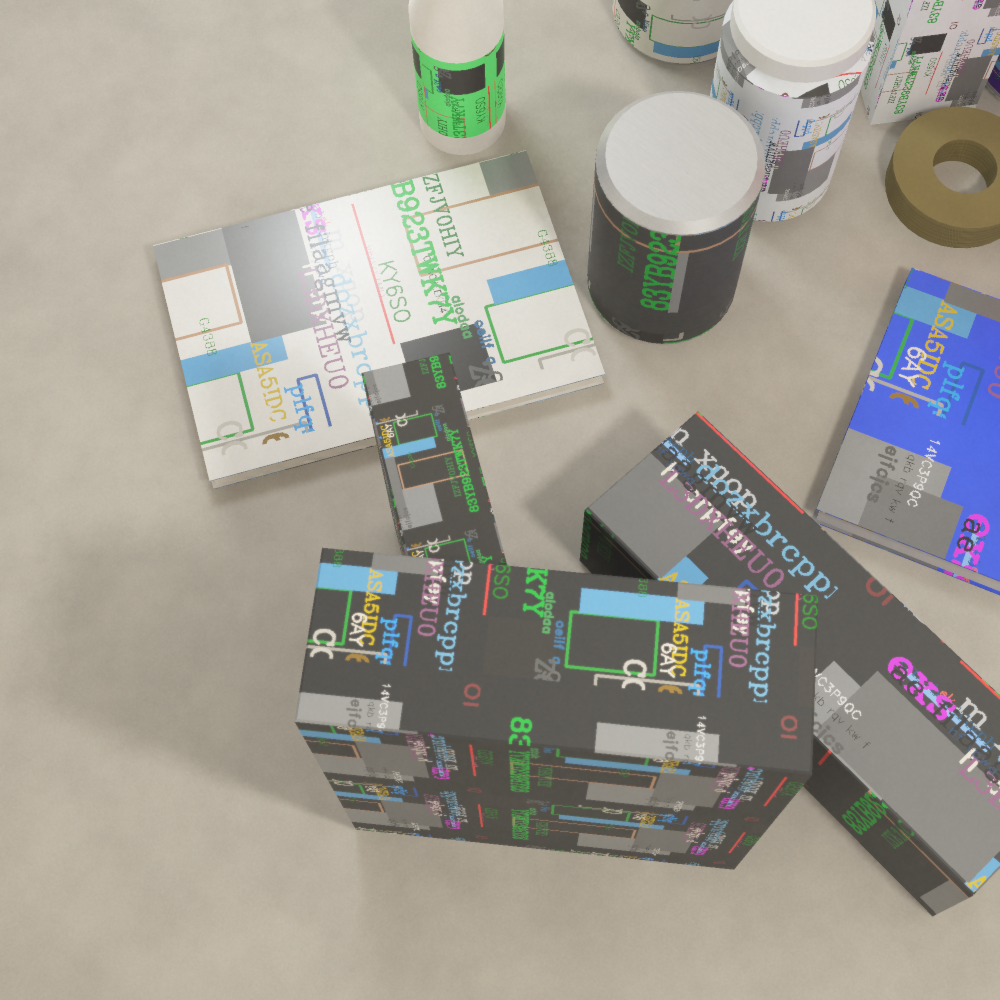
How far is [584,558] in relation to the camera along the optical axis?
0.720m

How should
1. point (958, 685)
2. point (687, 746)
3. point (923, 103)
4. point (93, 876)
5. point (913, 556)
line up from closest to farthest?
point (687, 746) < point (958, 685) < point (93, 876) < point (913, 556) < point (923, 103)

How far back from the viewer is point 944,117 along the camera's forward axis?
2.612ft

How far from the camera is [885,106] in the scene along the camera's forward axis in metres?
0.803

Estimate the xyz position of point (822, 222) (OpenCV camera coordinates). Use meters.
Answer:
(0.164, -0.141, 0.796)

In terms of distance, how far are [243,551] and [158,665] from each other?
0.065 metres

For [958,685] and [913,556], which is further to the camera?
[913,556]

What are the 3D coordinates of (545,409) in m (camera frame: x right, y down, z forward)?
(0.022, -0.044, 0.760)

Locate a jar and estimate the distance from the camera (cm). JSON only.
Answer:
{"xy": [795, 88], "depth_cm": 69.3}

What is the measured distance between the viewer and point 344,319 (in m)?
0.767

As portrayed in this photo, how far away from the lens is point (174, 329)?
2.515ft

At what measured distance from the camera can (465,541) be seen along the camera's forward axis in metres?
0.570

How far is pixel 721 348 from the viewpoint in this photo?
77.1 centimetres

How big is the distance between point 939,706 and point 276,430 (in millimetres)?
326

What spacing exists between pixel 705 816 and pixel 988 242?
14.47 inches

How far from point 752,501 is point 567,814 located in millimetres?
160

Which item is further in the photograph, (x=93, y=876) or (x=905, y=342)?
(x=905, y=342)

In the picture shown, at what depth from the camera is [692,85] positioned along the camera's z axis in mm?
828
